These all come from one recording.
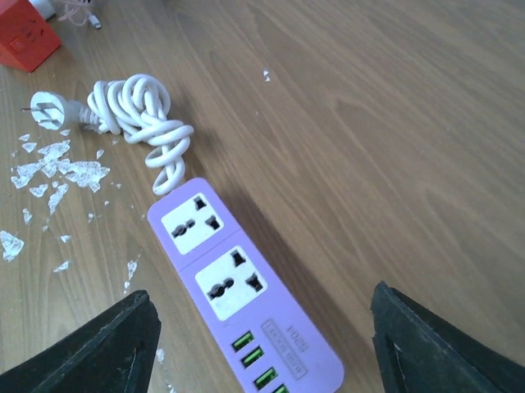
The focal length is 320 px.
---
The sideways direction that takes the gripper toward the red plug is left.
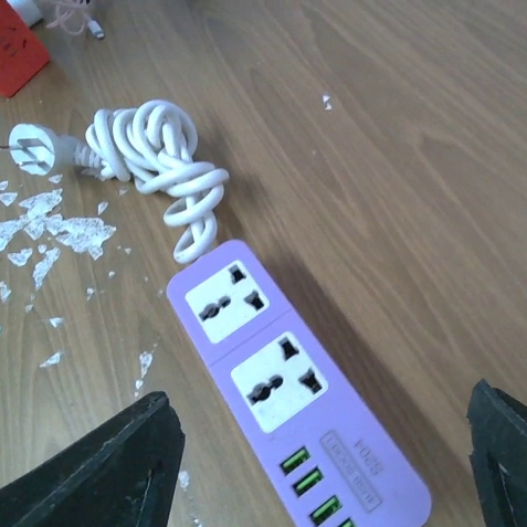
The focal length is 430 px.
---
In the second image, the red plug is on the left.
